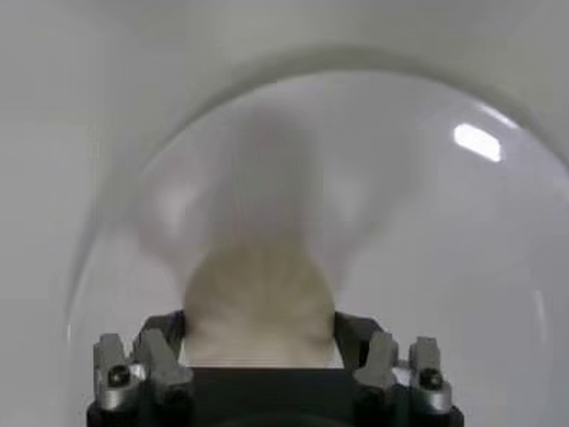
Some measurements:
The depth of the surface at (72, 166) is 25.8 cm.
The depth of the surface at (302, 390) is 15.4 cm.
The depth of the surface at (65, 45) is 25.8 cm.
